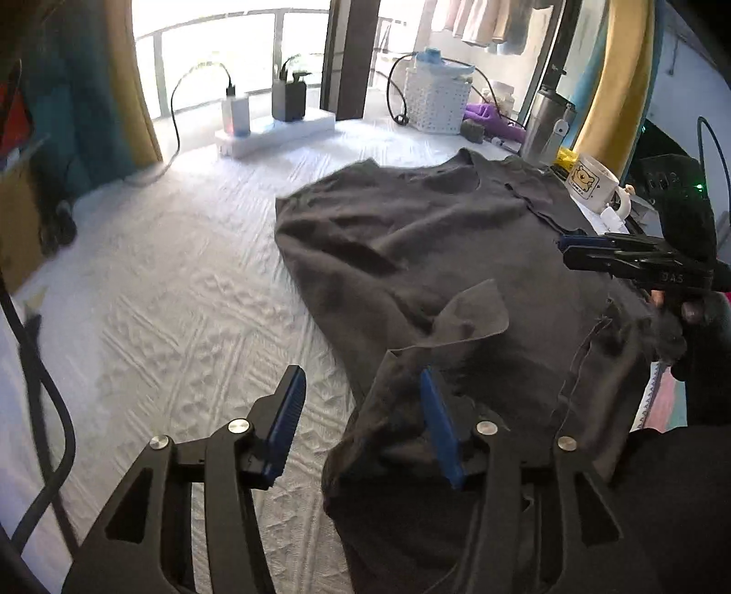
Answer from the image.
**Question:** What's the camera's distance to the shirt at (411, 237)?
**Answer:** 23.3 cm

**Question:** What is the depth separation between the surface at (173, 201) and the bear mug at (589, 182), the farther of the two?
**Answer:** 9.1 cm

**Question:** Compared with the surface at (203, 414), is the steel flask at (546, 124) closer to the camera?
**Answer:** No

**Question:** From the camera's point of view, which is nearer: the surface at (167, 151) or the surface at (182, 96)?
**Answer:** The surface at (167, 151)

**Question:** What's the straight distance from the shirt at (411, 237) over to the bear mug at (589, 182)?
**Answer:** 41.1 cm

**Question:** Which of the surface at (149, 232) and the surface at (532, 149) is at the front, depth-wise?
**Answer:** The surface at (149, 232)

